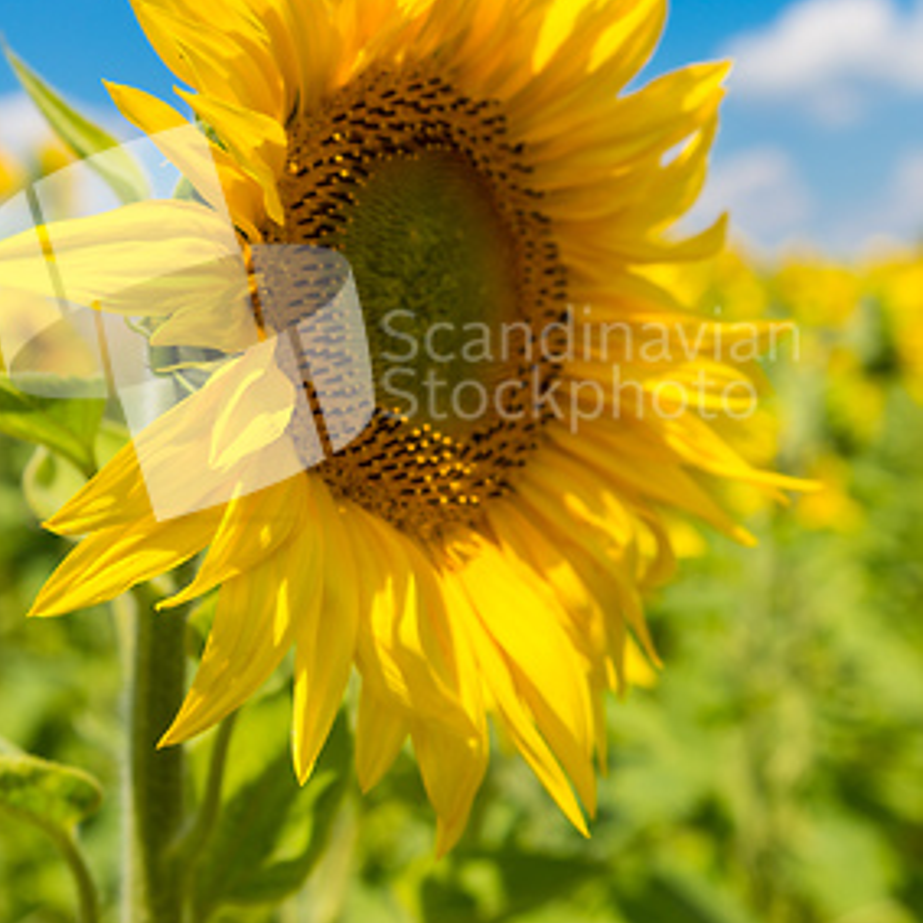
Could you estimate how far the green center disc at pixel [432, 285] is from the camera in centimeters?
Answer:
38.8 centimetres.
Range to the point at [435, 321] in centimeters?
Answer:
38.9 centimetres.
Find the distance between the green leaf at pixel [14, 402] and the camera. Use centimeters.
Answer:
31.5 centimetres.
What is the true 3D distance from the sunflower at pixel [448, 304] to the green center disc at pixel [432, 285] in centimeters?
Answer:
0.7 centimetres.
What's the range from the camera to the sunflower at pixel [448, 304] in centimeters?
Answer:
39.3 centimetres.
